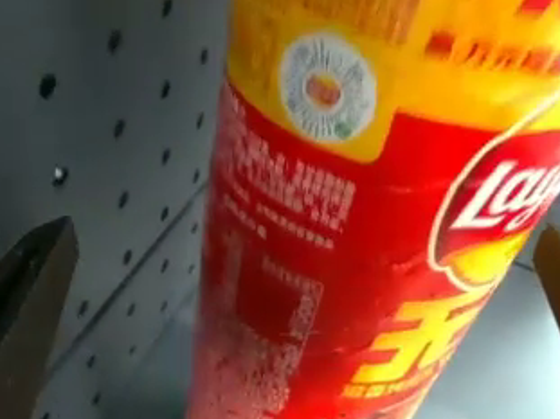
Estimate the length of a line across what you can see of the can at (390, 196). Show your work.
Real span ≈ 5.8 cm
Edge pixels: (222, 88), (505, 270)
Span in pixels = sqrt((505 - 222)^2 + (270 - 88)^2) = 336 px
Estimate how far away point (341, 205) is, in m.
0.09
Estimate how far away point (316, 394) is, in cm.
12.0
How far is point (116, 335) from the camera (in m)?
0.21
